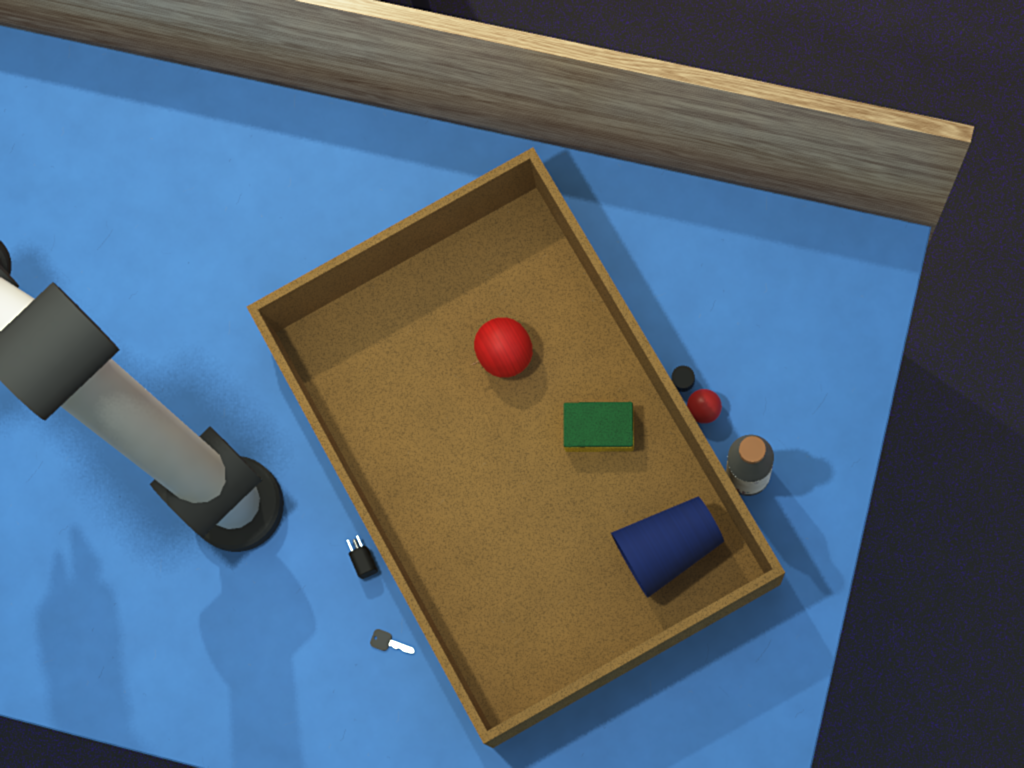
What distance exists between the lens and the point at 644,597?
8.260 ft

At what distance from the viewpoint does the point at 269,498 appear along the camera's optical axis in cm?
254.9

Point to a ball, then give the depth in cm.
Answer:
(704, 406), 252.3 cm

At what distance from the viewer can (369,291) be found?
103.51 inches

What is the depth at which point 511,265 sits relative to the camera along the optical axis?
2621 millimetres

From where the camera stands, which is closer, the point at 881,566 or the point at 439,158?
the point at 439,158

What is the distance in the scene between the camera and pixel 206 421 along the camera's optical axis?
2613 millimetres

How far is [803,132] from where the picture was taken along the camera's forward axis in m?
2.47

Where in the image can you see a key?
(386, 641)

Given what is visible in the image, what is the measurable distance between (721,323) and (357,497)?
1.672ft

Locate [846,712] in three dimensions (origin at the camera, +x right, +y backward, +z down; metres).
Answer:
(0.527, -3.266, 0.518)

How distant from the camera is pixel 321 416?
2.59 metres

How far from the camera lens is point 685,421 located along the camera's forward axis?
2442mm

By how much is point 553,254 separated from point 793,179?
1.059 ft

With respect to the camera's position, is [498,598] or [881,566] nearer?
[498,598]

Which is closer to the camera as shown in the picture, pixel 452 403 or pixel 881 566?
pixel 452 403

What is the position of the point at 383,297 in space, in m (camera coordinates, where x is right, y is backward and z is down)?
(-0.163, -2.626, -0.110)

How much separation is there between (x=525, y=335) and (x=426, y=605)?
352 mm

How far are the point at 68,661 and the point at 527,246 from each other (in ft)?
2.53
